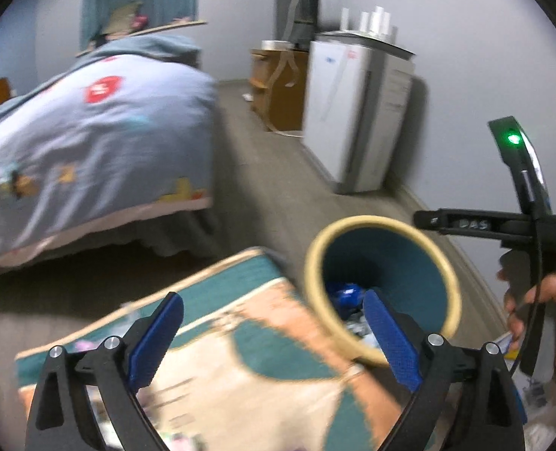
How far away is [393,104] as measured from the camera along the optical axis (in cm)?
65.8

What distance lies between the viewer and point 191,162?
325 millimetres

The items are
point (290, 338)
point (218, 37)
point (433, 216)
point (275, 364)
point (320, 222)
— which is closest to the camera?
point (433, 216)

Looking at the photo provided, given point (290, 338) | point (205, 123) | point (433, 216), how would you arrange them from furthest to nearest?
1. point (205, 123)
2. point (290, 338)
3. point (433, 216)

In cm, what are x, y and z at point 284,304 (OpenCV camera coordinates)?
(0.9, 10.5, 29.9)

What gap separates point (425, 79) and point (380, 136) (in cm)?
30.2

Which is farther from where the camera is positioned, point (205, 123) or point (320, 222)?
point (320, 222)

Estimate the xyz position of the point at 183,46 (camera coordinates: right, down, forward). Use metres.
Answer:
(-0.226, -0.438, 0.404)

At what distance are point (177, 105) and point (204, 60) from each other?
2.64m

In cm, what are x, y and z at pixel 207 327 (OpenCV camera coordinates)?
(-9.0, 13.2, 26.9)

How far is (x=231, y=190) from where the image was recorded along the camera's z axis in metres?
0.87

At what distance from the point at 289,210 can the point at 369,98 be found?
18.69 inches

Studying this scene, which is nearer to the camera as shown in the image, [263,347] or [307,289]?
[263,347]

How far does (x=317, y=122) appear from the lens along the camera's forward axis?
2.954ft

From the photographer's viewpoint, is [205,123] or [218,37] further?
[218,37]

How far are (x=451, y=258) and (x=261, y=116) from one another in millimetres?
1293

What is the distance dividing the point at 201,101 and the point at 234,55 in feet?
8.65

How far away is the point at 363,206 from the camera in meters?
0.86

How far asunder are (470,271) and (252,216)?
78.1cm

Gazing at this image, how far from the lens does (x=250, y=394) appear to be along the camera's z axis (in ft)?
0.70

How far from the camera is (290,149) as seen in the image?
1.15 metres

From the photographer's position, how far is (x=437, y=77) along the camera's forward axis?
1.748 feet

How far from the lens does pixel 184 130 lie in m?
0.30
